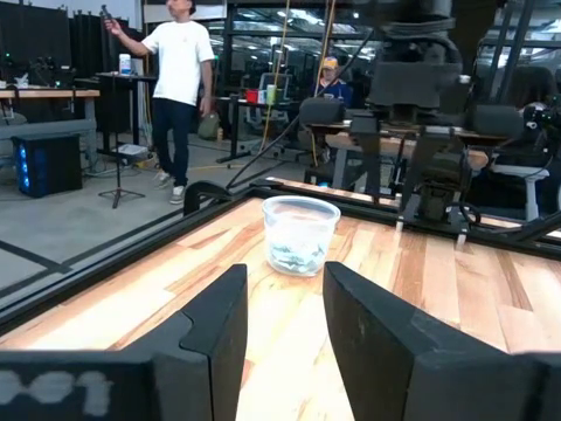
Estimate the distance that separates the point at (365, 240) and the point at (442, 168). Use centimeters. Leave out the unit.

18

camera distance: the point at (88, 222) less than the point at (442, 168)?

nope

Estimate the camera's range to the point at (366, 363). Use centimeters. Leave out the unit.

8

